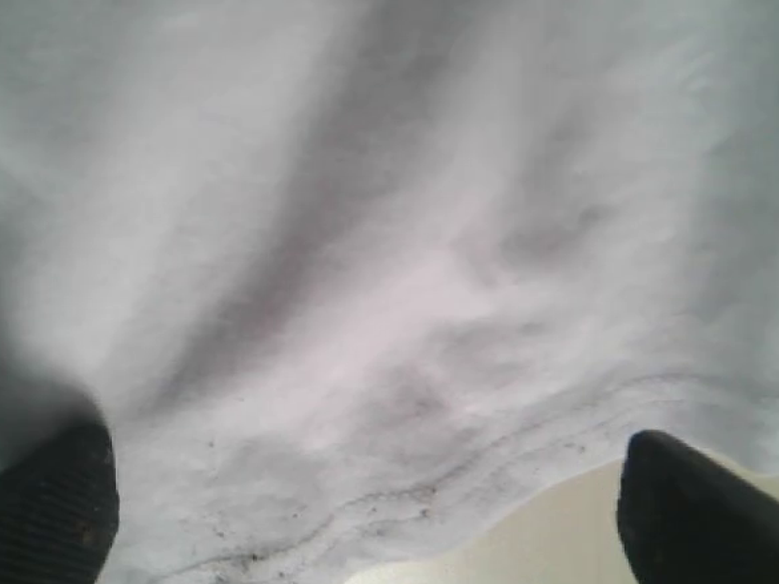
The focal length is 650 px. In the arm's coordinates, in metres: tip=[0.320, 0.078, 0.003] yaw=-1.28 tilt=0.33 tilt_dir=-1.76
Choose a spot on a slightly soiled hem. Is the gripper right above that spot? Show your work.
Slightly soiled hem: pixel (382, 511)
Spot straight below the gripper: (346, 415)
Error right in the image: about 0.007 m
Error up in the image: about -0.027 m
Image right, in the arm's axes = (cos(yaw), sin(yaw)) = (cos(-1.28), sin(-1.28)) = (0.287, -0.958)
Image up, in the arm's axes = (-sin(yaw), cos(yaw)) = (0.958, 0.287)
Move = error right * image right + error up * image up = 0.007 * (0.287, -0.958) + (-0.027) * (0.958, 0.287) = (-0.024, -0.014) m
Goal = tip + move = (0.320, 0.078) + (-0.024, -0.014) = (0.296, 0.064) m
Distance to move = sqrt((-0.024)^2 + (-0.014)^2) = 0.028 m
Lined up (within 0.02 m)? 0.028 >= 0.02, so no
